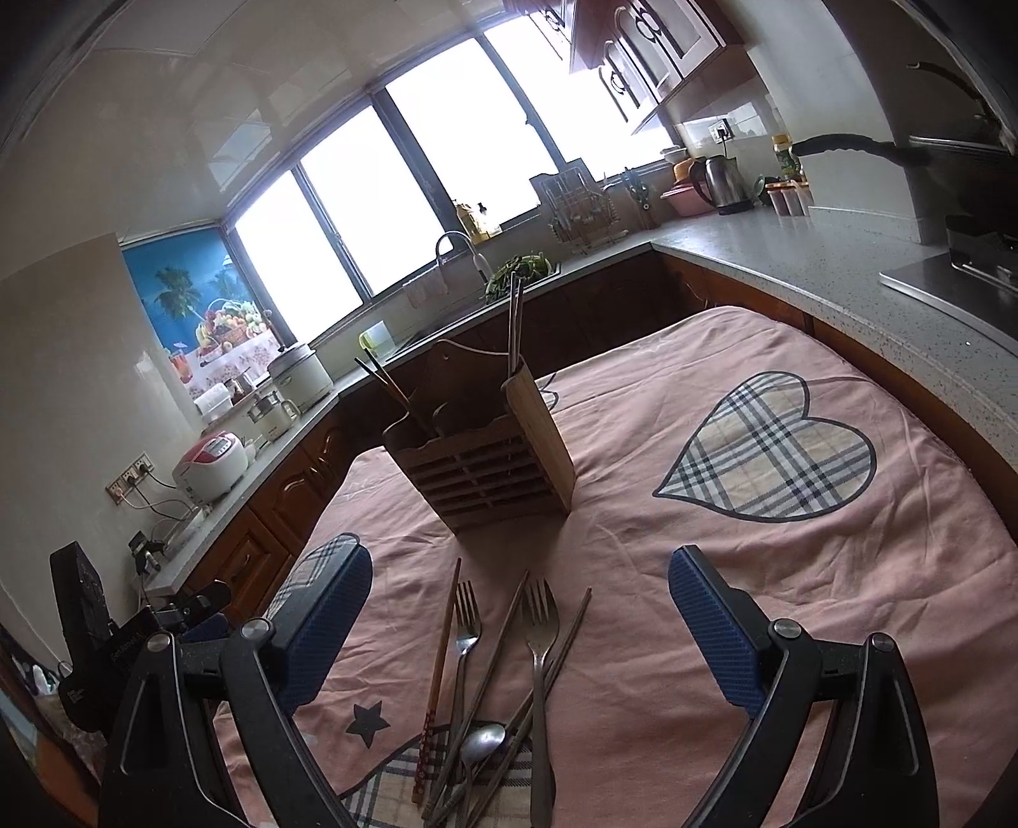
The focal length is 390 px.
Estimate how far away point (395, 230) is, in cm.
192.5
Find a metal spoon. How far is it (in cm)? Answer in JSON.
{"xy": [482, 742], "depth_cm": 19.6}
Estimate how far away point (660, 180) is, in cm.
142.4
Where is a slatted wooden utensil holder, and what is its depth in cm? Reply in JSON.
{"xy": [496, 461], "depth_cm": 35.3}
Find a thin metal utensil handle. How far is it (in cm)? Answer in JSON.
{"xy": [542, 769], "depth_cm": 17.0}
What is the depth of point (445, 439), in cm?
34.9
